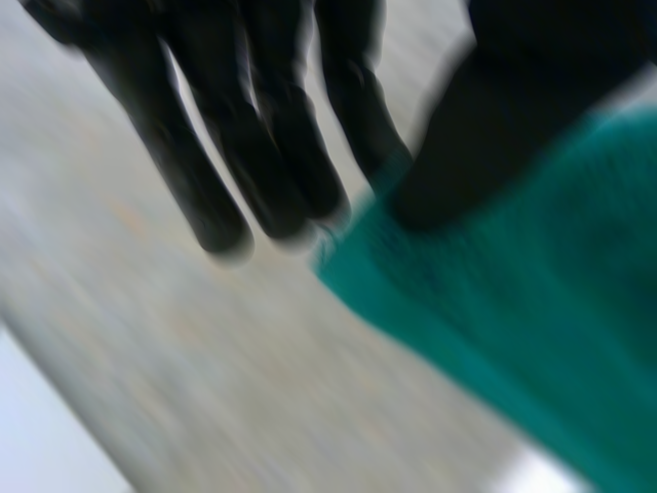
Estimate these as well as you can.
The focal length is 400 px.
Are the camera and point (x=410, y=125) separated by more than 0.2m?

yes

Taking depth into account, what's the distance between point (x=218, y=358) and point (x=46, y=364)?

0.238m

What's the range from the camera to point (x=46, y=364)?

0.540m

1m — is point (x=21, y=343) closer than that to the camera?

yes

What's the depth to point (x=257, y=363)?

0.524m

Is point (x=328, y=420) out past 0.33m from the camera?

yes

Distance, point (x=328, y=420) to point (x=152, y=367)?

0.242m

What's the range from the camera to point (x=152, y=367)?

0.531m

